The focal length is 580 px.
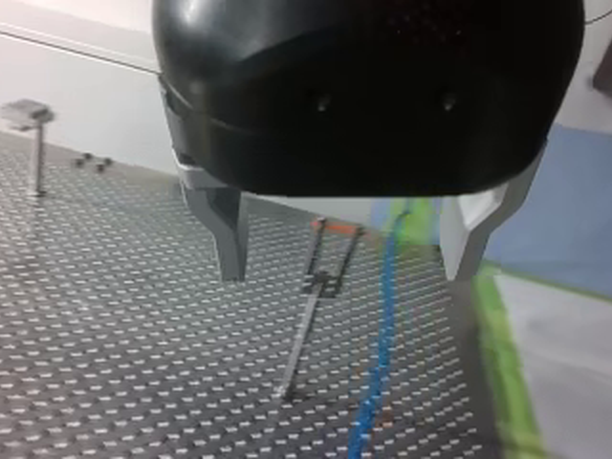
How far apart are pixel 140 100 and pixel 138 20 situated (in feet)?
0.79

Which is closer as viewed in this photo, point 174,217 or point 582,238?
point 174,217

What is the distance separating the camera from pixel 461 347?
2.088ft

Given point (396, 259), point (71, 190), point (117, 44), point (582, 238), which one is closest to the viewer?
point (71, 190)

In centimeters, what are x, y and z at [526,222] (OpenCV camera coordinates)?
(38.8, -1.1, 102.9)

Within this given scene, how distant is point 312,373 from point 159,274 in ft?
0.66

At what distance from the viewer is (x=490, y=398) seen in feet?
1.86

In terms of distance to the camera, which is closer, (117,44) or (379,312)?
(379,312)

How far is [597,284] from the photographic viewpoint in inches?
36.60

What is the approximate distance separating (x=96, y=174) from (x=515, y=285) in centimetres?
60.0

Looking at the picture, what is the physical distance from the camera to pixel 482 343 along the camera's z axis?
25.70 inches

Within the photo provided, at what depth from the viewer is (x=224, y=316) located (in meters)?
0.58

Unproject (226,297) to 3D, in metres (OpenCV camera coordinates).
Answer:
(-0.084, 0.072, 0.610)

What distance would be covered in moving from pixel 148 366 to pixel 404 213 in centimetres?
50.4

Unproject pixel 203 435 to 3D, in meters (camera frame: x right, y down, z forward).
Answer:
(-0.077, 0.156, 0.435)

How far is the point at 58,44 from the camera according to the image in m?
1.24

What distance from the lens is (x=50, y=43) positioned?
123.3cm

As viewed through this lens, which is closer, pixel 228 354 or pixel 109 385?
pixel 109 385

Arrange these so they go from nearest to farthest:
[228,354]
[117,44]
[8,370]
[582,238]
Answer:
[8,370], [228,354], [582,238], [117,44]

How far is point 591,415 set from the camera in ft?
1.96

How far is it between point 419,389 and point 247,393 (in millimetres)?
170

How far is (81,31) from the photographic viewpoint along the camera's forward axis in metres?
1.30

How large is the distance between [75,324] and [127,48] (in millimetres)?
919
